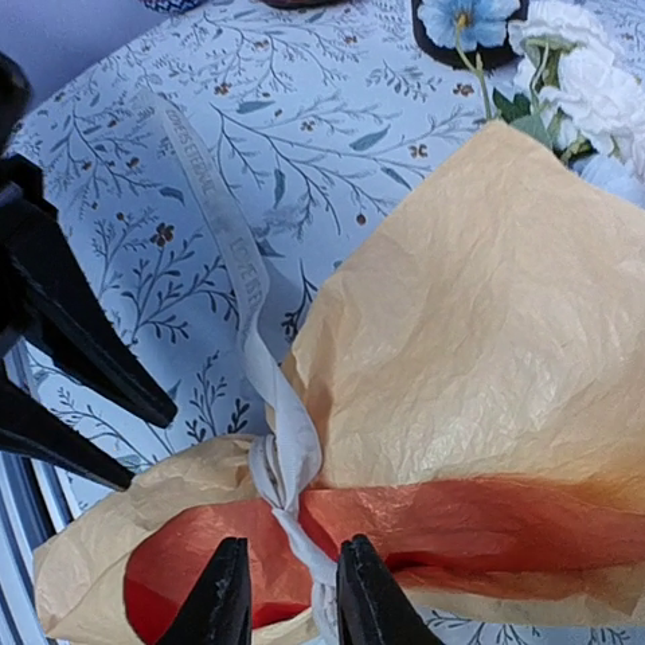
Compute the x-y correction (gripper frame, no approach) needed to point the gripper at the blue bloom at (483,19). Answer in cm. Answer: Shift 11.9 cm right and 15.9 cm up.
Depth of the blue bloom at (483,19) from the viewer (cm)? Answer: Depth: 22.0 cm.
